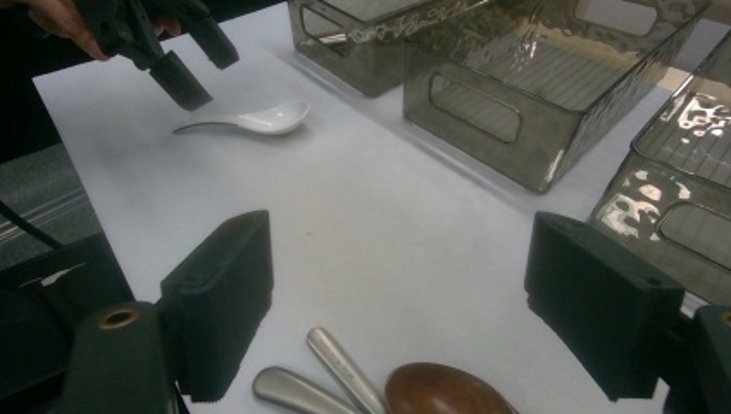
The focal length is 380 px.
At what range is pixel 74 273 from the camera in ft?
1.05

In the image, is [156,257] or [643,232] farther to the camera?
[156,257]

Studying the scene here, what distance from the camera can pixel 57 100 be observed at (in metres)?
0.40

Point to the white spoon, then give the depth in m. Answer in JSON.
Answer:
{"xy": [259, 121], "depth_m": 0.355}

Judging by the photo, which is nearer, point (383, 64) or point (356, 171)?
point (356, 171)

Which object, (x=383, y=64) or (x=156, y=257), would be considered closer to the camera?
(x=156, y=257)

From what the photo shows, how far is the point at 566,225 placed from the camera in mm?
88

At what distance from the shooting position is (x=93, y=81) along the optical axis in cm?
42.4

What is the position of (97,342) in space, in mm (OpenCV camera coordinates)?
(-41, 20, 57)

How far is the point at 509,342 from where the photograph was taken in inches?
8.62

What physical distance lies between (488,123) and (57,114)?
0.43 m

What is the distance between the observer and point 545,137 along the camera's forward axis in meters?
0.26

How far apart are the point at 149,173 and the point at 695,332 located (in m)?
0.36

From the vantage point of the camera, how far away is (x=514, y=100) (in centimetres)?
25.8

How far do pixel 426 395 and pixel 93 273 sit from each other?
29.2cm

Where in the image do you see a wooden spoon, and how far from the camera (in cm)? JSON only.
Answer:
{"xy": [443, 390], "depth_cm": 18.5}

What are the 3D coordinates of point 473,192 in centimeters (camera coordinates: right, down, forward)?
(8.6, -1.3, 29.7)

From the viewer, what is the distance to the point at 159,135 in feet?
1.17

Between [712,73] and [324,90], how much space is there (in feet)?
1.24
